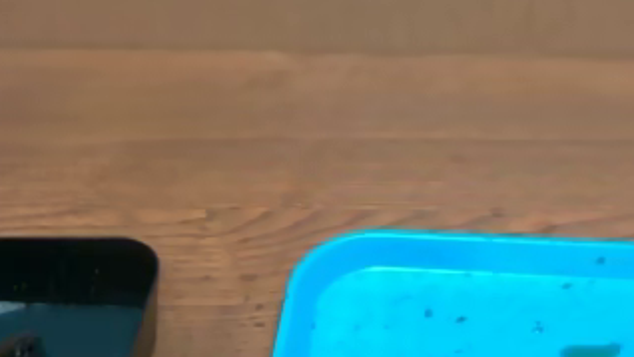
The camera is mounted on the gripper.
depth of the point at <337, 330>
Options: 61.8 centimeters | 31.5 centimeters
31.5 centimeters
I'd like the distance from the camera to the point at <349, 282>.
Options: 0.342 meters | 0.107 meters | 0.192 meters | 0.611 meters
0.342 meters
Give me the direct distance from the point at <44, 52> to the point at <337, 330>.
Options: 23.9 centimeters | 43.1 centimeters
43.1 centimeters
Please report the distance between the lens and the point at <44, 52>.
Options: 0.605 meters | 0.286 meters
0.605 meters
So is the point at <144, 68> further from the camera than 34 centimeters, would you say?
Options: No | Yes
Yes
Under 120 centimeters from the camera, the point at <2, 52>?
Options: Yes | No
Yes
